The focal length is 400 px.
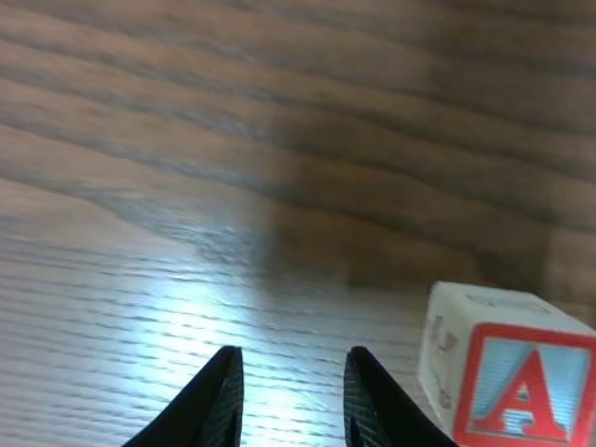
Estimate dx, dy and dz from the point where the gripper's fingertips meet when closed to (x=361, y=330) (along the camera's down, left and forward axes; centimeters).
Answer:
(-0.2, -2.1, 2.3)

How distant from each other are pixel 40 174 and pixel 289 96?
76 millimetres

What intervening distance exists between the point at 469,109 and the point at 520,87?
1.4cm

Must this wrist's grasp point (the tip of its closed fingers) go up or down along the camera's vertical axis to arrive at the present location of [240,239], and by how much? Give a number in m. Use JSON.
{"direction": "up", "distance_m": 0.029}

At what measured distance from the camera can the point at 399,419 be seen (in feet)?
0.202

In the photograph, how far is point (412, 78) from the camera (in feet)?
0.355

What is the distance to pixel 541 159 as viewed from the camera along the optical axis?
0.110 metres

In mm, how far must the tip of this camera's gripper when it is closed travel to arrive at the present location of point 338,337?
28

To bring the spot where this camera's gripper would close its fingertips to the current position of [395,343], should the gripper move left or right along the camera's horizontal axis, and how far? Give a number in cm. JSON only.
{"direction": "right", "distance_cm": 3.1}

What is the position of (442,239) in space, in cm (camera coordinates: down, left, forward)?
(0.4, -4.0, 11.4)

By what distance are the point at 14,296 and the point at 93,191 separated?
0.042 meters

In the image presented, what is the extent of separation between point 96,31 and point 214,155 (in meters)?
0.047

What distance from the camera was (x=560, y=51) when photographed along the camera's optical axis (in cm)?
10.6

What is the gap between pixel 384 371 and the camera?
78mm

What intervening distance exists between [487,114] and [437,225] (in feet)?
0.106

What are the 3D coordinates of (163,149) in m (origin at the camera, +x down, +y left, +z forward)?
(-0.021, 0.038, 0.113)

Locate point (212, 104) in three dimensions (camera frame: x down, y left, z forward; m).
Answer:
(-0.033, 0.023, 0.111)

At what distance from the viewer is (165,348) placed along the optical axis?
0.397 feet

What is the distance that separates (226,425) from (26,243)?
8.4cm

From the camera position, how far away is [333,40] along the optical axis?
10.7 cm

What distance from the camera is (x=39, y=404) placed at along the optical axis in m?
0.125

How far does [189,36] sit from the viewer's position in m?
0.108
